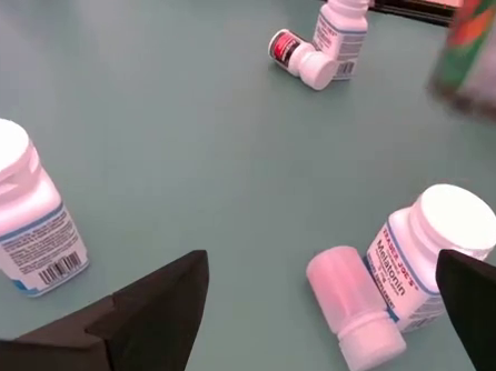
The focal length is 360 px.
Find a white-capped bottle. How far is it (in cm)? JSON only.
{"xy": [341, 27], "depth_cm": 34.1}
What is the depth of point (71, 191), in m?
0.24
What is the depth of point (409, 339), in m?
0.21
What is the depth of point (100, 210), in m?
0.23
